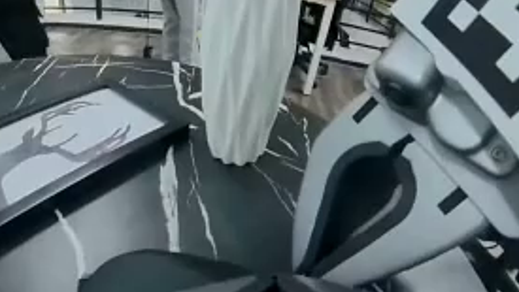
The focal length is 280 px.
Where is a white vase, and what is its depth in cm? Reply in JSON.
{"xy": [251, 10], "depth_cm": 17.5}
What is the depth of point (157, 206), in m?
0.209
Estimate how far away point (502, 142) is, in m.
0.086
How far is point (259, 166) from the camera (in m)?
0.268
